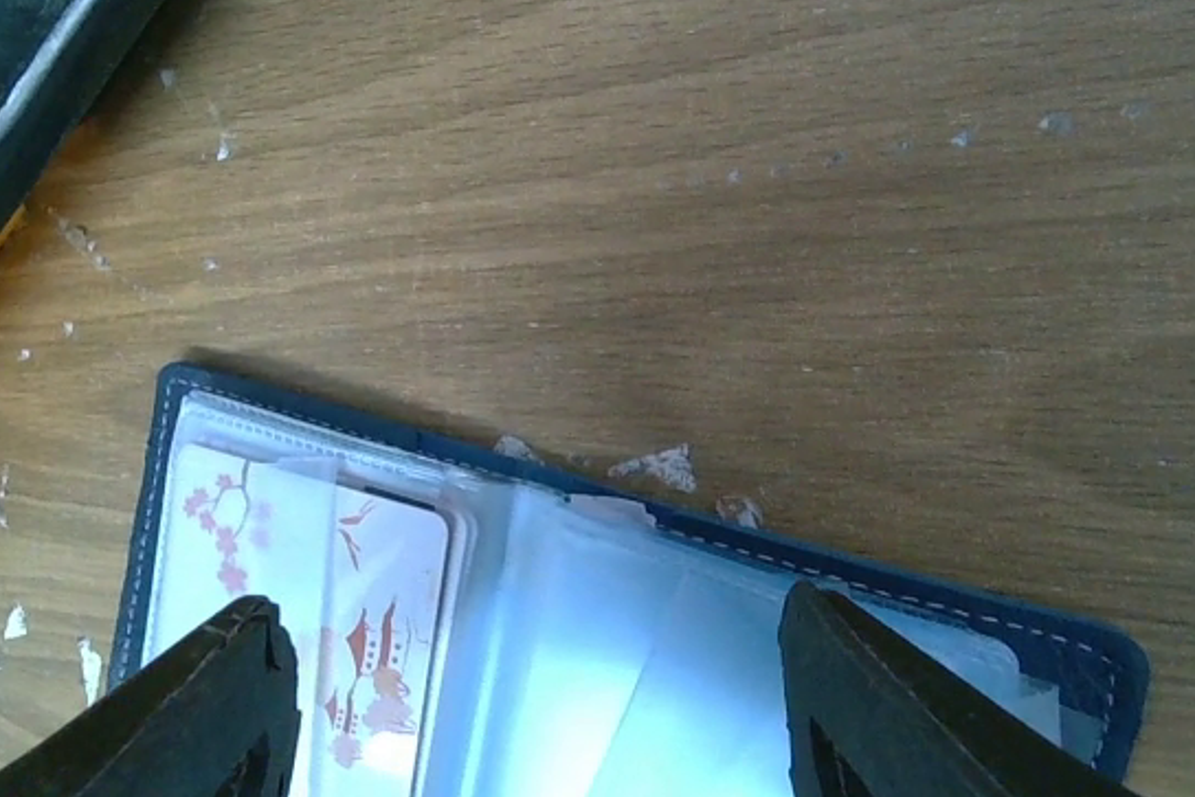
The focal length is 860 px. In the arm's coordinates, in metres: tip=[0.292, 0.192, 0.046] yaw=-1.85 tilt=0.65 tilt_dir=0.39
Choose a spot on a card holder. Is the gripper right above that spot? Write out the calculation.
Card holder: at (539, 653)
Going straight down, the gripper lands at: (610, 596)
Offset right in the picture ~ -0.012 m
Offset up in the picture ~ -0.010 m
Picture right, in the arm's axes = (cos(yaw), sin(yaw)) = (cos(-1.85), sin(-1.85)) = (-0.276, -0.961)
Picture up, in the arm's axes = (-sin(yaw), cos(yaw)) = (0.961, -0.276)
Move = offset right * picture right + offset up * picture up = -0.012 * (-0.276, -0.961) + (-0.010) * (0.961, -0.276) = (-0.006, 0.014) m
New position = tip + move = (0.292, 0.192) + (-0.006, 0.014) = (0.286, 0.206) m
Length of the move = sqrt((-0.006)**2 + 0.014**2) = 0.015 m
Lined up (within 0.02 m)? 0.015 < 0.02, so yes
